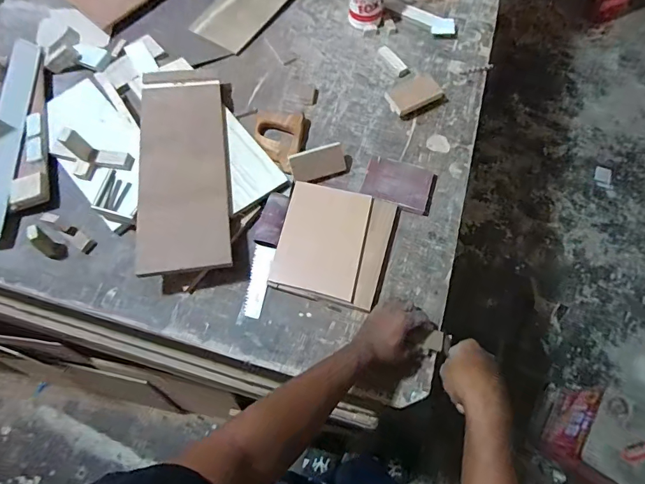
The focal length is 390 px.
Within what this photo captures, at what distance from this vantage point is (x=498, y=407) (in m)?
0.434

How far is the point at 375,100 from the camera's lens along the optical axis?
852 millimetres

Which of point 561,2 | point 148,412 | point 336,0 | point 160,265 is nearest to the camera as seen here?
point 160,265

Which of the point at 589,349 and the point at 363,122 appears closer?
the point at 363,122

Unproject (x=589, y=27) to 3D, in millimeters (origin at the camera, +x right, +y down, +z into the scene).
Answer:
(1303, -1048, 1923)

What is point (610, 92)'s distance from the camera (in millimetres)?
1811

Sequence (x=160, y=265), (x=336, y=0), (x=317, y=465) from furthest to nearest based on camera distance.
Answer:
(x=317, y=465) > (x=336, y=0) > (x=160, y=265)

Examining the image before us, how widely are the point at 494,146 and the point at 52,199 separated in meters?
1.672

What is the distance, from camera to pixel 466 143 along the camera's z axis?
0.800 m

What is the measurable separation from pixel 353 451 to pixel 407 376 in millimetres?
823

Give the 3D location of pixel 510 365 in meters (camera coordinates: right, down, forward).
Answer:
(0.694, 0.457, 1.454)

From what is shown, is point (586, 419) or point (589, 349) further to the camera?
point (589, 349)

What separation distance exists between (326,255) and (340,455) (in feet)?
3.001

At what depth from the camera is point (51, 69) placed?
867 mm

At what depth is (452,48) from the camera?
893 mm

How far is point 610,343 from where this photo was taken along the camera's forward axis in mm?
1415

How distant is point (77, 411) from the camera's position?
55.81 inches

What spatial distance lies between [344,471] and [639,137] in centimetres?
181.8

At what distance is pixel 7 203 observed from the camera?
0.763 meters

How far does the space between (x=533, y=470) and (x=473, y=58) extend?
4.205ft

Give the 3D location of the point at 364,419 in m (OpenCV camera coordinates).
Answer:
(0.078, 0.327, 0.724)

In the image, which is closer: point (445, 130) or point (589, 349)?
point (445, 130)

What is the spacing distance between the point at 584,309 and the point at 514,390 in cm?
40.0
